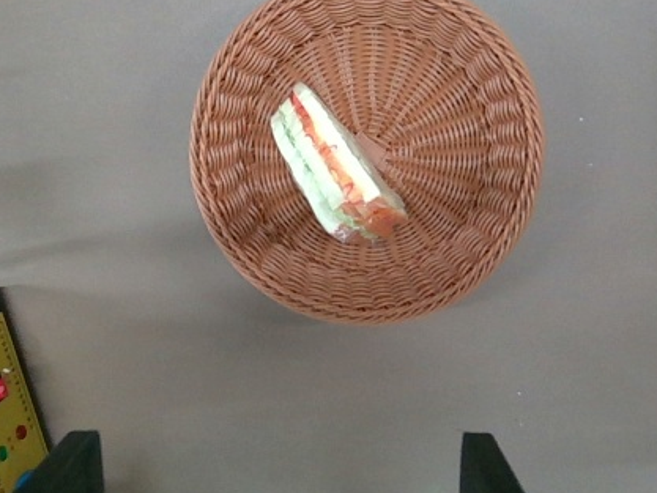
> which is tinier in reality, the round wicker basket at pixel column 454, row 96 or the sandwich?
the sandwich
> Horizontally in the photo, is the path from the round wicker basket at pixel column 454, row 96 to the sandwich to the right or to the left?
left
